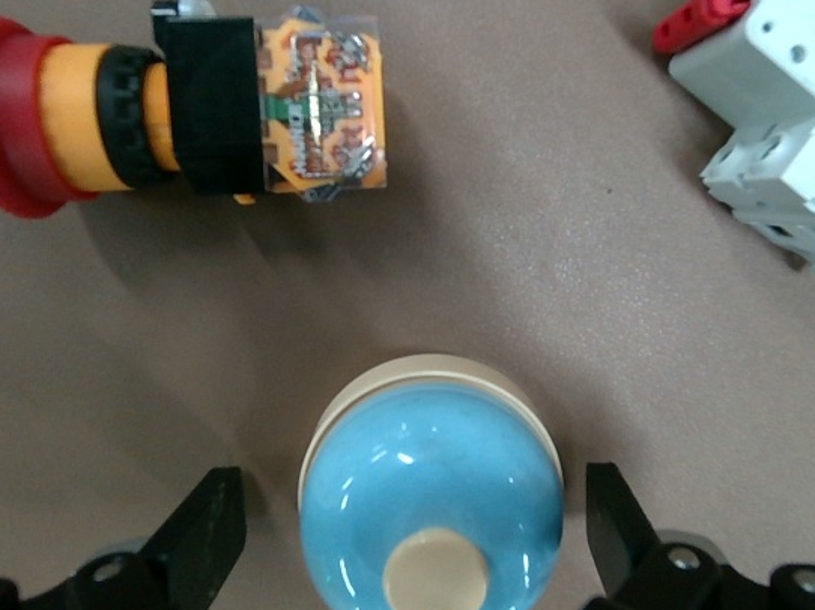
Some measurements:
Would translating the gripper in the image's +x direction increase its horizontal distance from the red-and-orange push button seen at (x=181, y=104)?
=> yep
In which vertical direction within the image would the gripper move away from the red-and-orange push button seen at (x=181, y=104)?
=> down
